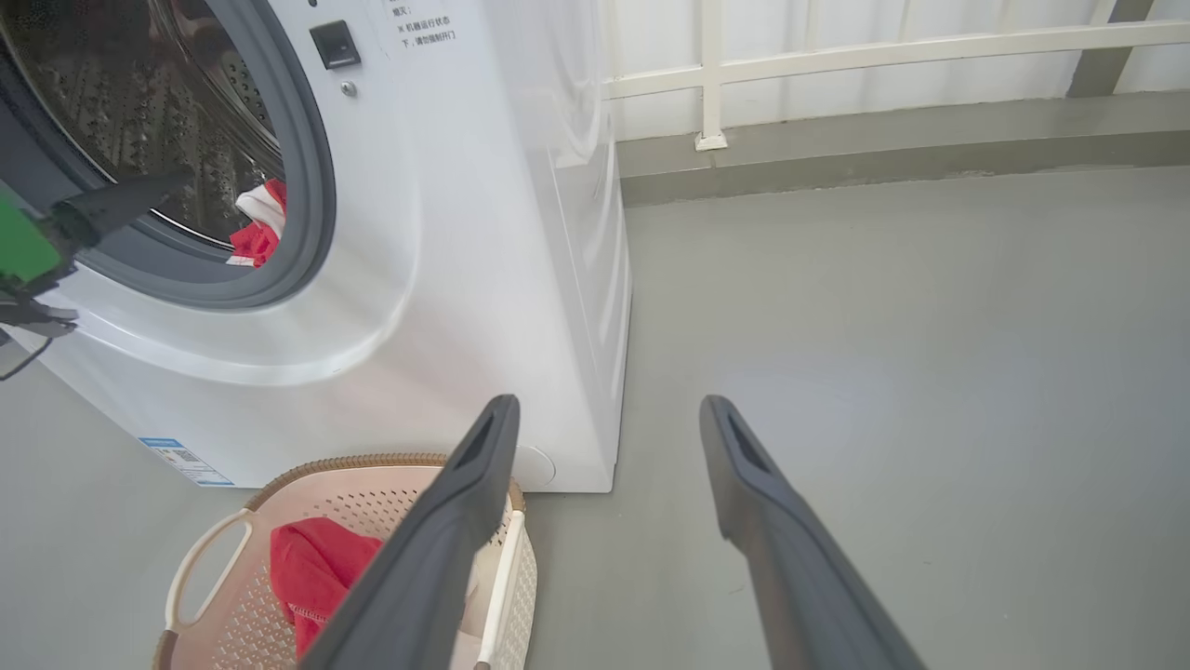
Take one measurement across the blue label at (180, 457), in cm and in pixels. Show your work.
True size ≈ 9.9 cm
Endpoints: (153, 437), (219, 487)
Apparent size = √((219 - 153)² + (487 - 437)²) = 83 px
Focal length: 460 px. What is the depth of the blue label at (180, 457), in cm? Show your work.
Depth = focal length × true size / apparent size = 460 × 9.9 / 83 = 54.9 cm
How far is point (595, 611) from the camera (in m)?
0.401
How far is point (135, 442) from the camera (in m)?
0.677
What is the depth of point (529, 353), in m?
0.334
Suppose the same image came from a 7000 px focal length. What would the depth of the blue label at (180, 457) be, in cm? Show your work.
Depth = focal length × true size / apparent size = 7000 × 9.9 / 83 = 834.9 cm
